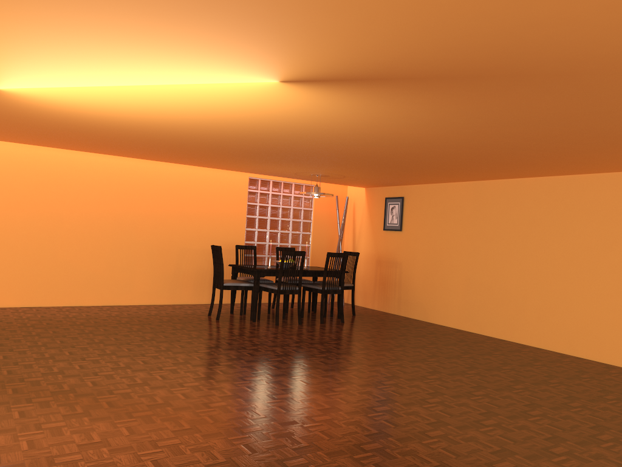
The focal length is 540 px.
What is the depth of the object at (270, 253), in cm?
618.5
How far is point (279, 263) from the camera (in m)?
6.359
